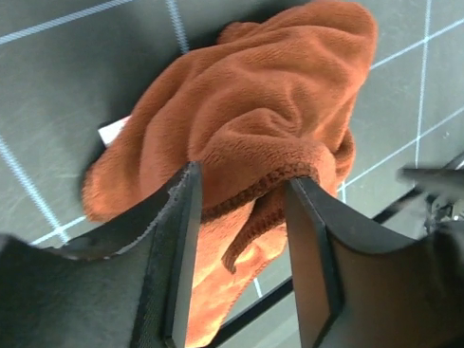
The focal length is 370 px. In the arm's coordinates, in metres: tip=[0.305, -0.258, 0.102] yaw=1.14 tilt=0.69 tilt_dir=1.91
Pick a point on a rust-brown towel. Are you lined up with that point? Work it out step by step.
Rust-brown towel: at (254, 106)
Going straight down, the gripper lands at: (242, 170)
Error right in the image ~ 0.023 m
Error up in the image ~ 0.014 m
Image right, in the arm's axes = (cos(yaw), sin(yaw)) = (cos(1.14), sin(1.14)) = (0.418, 0.909)
Image up, in the arm's axes = (-sin(yaw), cos(yaw)) = (-0.909, 0.418)
Move = error right * image right + error up * image up = 0.023 * (0.418, 0.909) + 0.014 * (-0.909, 0.418) = (-0.003, 0.027) m
Target = tip + move = (0.305, -0.258) + (-0.003, 0.027) = (0.302, -0.231) m
Distance to move = sqrt((-0.003)**2 + 0.027**2) = 0.027 m
Lined up (within 0.02 m)? 0.027 >= 0.02, so no
